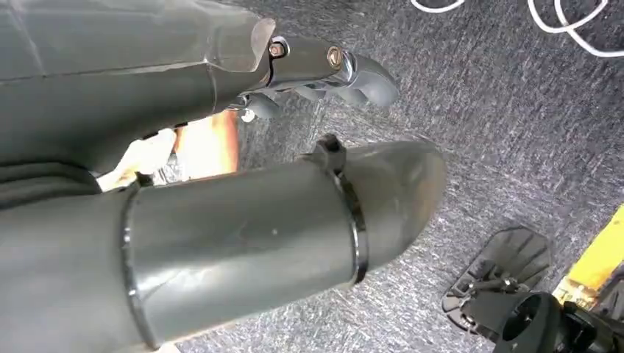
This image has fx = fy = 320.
Work out how far point (582,165) is from the camera's viewpoint.
A. 277mm
B. 520mm
B.
How far back from the lens is point (304,325)?
A. 907mm
B. 264mm
C. 142mm
D. 489mm
A.
i need the depth for point (540,134)
A. 545mm
B. 801mm
A.
